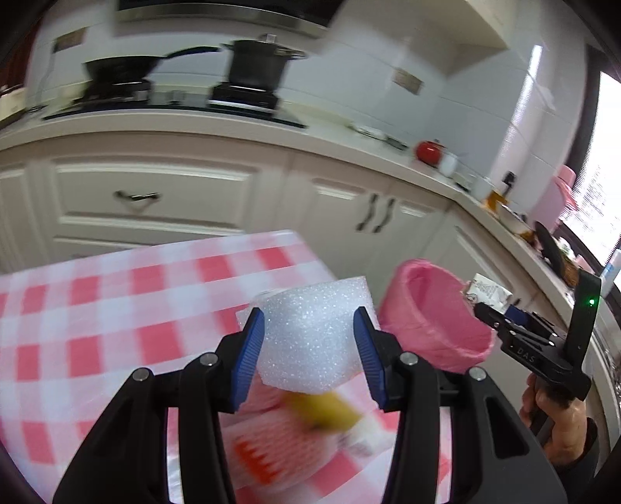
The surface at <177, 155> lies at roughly 441 mm from the camera.
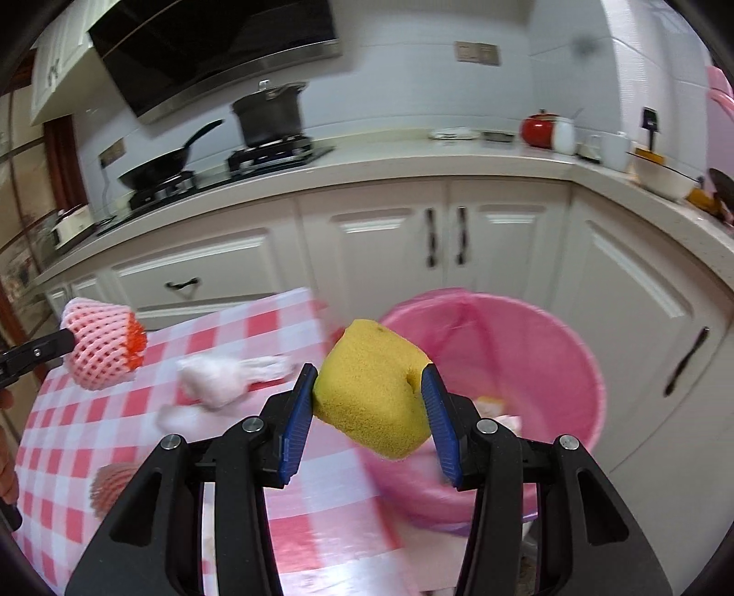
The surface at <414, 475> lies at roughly 157 mm from the camera.
